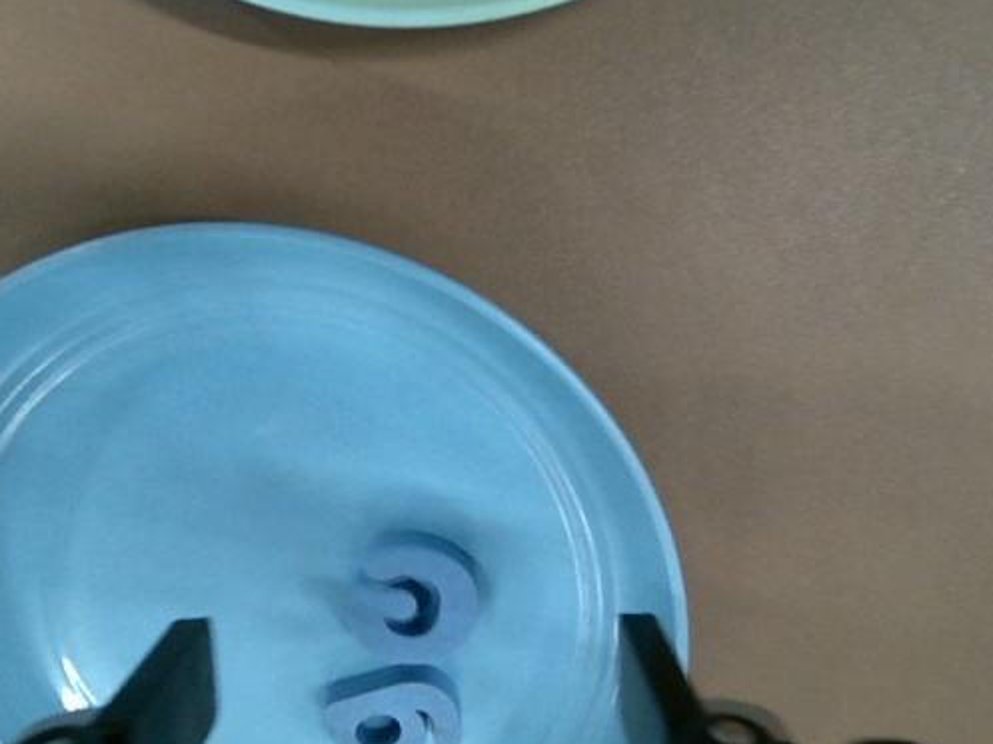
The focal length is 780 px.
jaw tips to the small blue digit @ [386, 711] forward along the gripper's pointing direction - 2.6 centimeters
fingertip-to-small blue digit @ [386, 711] lateral offset - left 0.9 centimeters
the small blue digit @ [386, 711] vertical alignment error from the gripper's centerline, hand camera - down 3.3 centimeters
